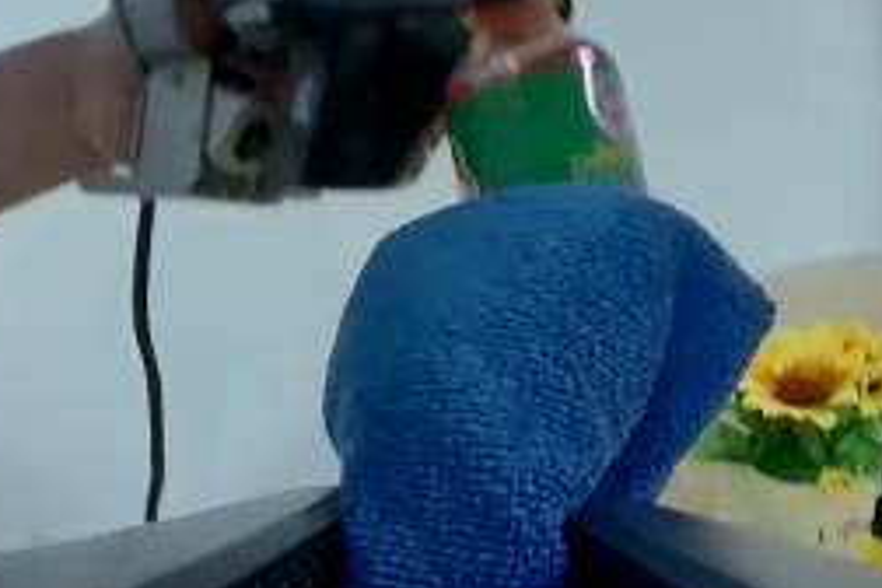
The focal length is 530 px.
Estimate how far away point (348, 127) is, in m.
0.209
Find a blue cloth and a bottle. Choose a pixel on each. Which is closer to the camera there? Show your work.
Blue cloth: at (533, 351), depth ≈ 8.5 cm
Bottle: at (533, 106), depth ≈ 13.6 cm
Compare the depths: 8.5 < 13.6
Answer: blue cloth
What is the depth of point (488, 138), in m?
0.141
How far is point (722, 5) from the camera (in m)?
0.893
